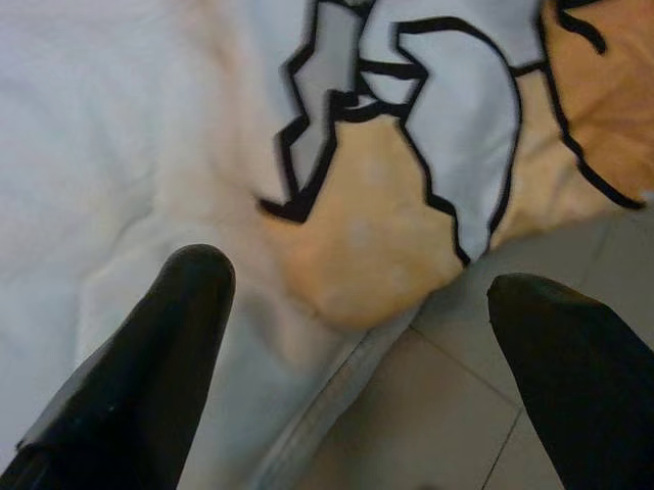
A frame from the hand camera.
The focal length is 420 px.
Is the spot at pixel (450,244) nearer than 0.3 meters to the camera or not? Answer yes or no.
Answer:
yes
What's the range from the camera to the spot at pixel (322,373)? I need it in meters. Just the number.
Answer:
0.171
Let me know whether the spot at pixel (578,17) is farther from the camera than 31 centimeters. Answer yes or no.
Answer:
no
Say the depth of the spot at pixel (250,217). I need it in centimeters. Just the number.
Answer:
14.6
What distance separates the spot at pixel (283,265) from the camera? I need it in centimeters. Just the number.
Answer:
14.4
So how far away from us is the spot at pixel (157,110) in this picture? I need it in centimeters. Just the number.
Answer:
15.5
